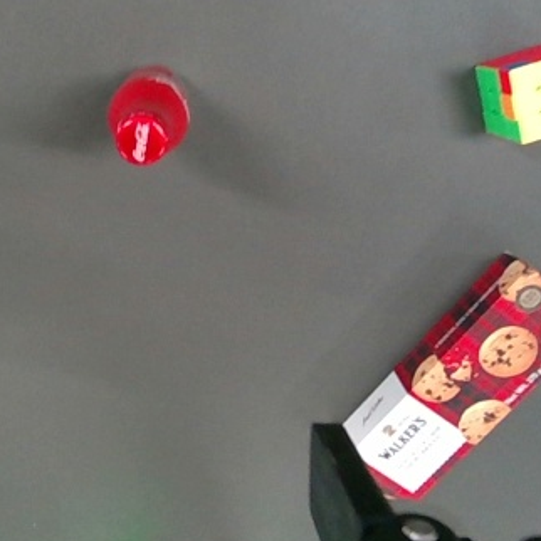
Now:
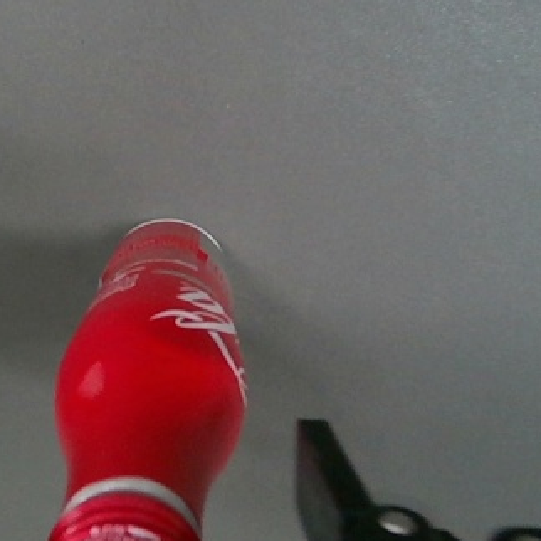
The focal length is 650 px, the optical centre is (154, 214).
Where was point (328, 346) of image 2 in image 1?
[247, 137]
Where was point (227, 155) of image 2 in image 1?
[183, 32]
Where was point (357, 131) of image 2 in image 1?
[252, 14]
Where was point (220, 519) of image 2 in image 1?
[195, 244]
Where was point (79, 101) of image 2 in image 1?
[102, 7]
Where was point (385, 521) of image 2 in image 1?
on the gripper
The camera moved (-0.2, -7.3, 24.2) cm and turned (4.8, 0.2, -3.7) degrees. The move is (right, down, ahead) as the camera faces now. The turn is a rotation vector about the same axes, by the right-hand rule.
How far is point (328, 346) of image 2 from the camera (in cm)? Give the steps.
Match in image 1: (247, 137)
Lens distortion: small
Without the rotation = (247, 137) rotated by (-4.8, -0.2, 3.7) degrees = (247, 198)
Shift in y = 198 − 346 = -148 px
Pixels from centre = 198 − 214 = -16 px
Depth = (focal length × move down − pixels from centre × move ahead) / shift = (650 × (-7.3) − (-16) × 24.2) / (-148) = (-4745 − (-387.2)) / (-148) = -4357.8 / (-148) = 29.4 cm
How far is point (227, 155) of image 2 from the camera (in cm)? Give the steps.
Match in image 1: (183, 32)
Lens distortion: small
Without the rotation = (183, 32) rotated by (-4.8, -0.2, 3.7) degrees = (190, 92)
Shift in y = 92 − 155 = -63 px
Pixels from centre = 92 − 214 = -122 px
Depth = (focal length × move down − pixels from centre × move ahead) / shift = (650 × (-7.3) − (-122) × 24.2) / (-63) = (-4745 − (-2952.4)) / (-63) = -1792.6 / (-63) = 28.5 cm
